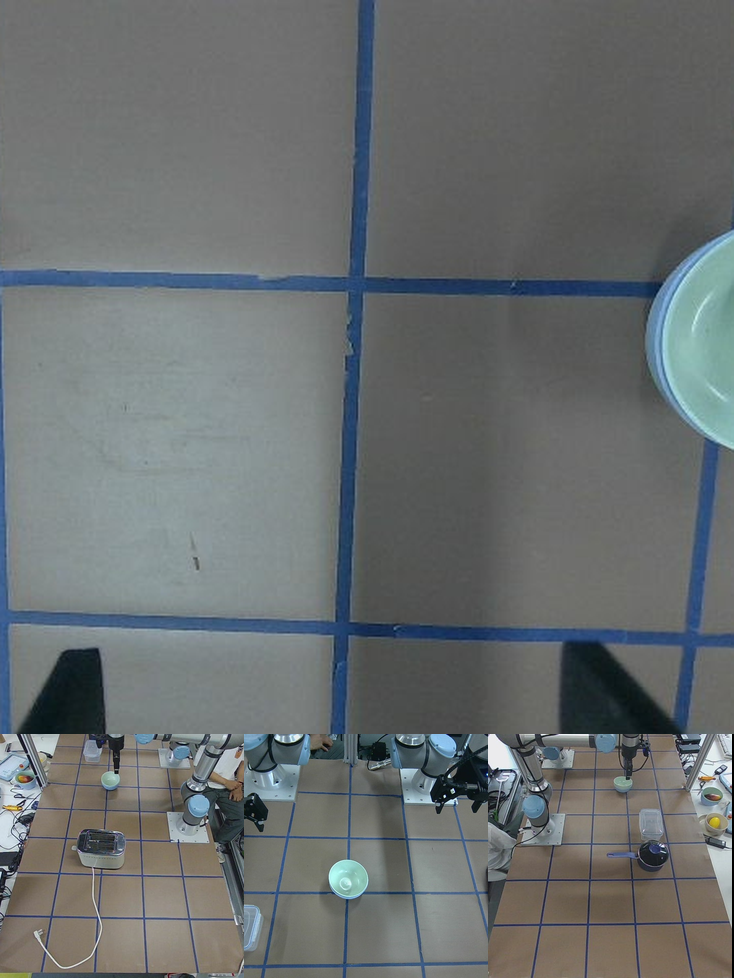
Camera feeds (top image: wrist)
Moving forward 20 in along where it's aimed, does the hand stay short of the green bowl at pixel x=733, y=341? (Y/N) N.
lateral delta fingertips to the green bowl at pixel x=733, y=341 That's 11.3 in right.
